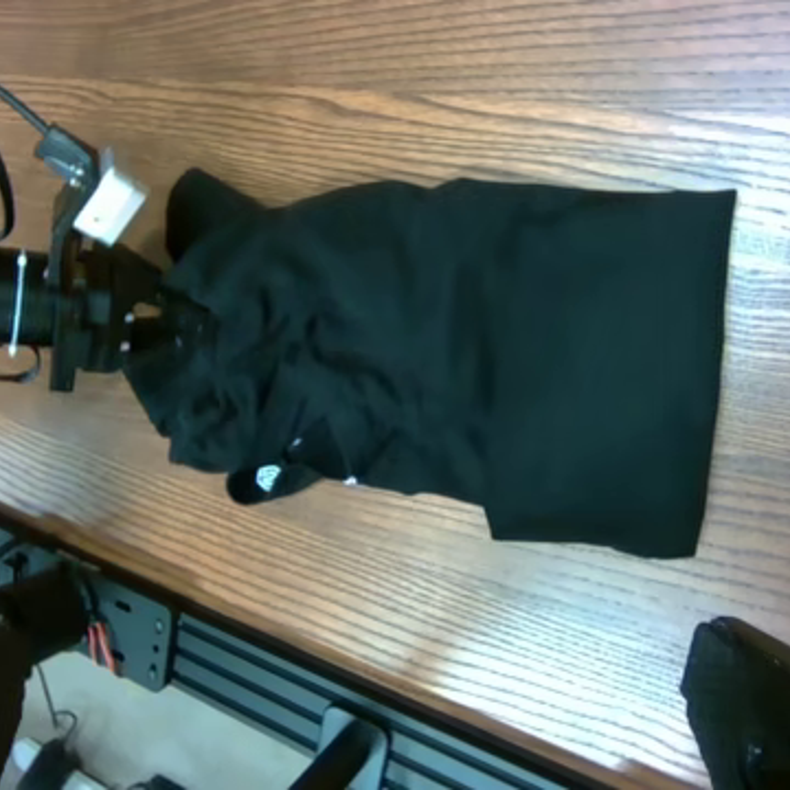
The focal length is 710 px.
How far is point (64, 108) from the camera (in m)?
0.554
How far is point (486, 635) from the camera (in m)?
0.431
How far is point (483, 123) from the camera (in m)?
0.407
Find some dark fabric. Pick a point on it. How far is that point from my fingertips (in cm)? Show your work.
Where the fingertips would meet: at (351, 653), depth ≈ 9.5 cm
Dark fabric: at (450, 339), depth ≈ 40.4 cm
Ahead = object depth − fingertip depth = 40.4 − 9.5 = 30.9 cm
Right of the fingertips ≈ 5.5 cm
Down from the fingertips ≈ -6.5 cm
Distance = √(ahead² + right² + down²) = √(30.9² + 5.5² + (-6.5)²) = 32.1 cm
